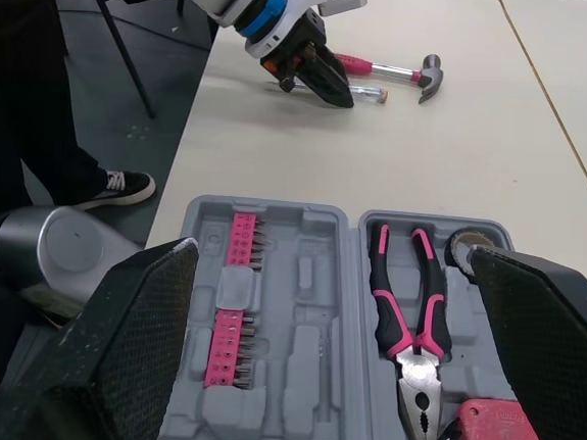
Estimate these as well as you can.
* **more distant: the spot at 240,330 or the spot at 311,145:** The spot at 311,145.
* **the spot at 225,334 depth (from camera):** 0.24 metres.
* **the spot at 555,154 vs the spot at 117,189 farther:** The spot at 117,189.
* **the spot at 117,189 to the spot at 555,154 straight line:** 1.09 metres.
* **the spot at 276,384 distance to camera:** 0.23 metres.
